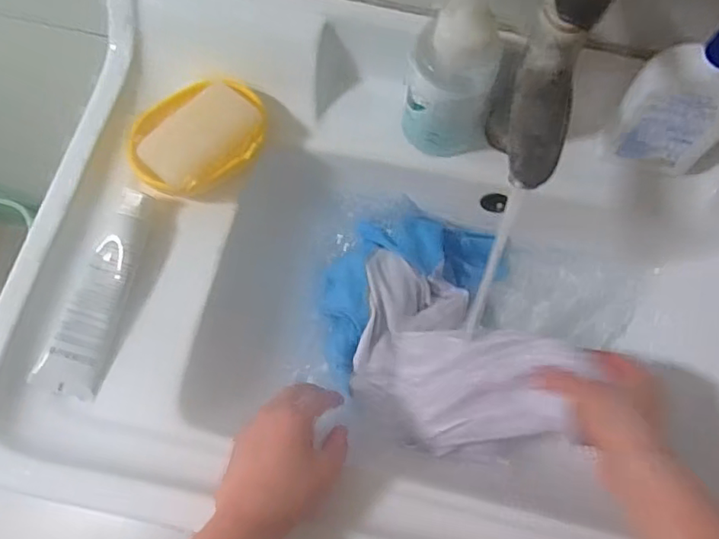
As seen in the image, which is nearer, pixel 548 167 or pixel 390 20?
pixel 548 167

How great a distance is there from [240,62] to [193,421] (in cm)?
35.5

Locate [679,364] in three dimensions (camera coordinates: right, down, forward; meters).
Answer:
(0.313, 0.093, 0.565)

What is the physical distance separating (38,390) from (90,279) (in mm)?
100

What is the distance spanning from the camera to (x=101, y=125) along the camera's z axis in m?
0.526

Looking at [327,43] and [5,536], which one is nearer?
[327,43]

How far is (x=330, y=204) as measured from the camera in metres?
0.599

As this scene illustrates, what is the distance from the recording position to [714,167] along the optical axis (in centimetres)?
53.6

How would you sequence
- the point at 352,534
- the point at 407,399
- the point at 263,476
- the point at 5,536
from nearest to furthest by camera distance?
1. the point at 263,476
2. the point at 352,534
3. the point at 407,399
4. the point at 5,536

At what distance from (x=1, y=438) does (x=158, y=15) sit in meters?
0.395

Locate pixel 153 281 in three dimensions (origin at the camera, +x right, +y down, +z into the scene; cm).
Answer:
(-18.4, 1.1, 51.5)

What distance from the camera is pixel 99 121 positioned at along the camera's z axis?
1.728 feet

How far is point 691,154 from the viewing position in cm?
51.9

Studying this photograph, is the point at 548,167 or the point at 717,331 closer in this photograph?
the point at 548,167

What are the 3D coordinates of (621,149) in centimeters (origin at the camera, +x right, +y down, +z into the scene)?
(24.2, -11.0, 53.2)

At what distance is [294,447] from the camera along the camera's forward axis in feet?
1.337

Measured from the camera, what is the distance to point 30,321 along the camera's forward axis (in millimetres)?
479

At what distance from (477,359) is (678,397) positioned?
213mm

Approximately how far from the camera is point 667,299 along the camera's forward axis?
0.581 metres

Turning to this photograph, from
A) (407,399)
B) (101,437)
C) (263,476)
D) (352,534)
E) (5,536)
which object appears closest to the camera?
(263,476)

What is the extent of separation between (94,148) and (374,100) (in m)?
0.269

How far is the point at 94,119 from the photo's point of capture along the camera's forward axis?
0.525 metres

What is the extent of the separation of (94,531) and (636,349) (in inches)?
54.90
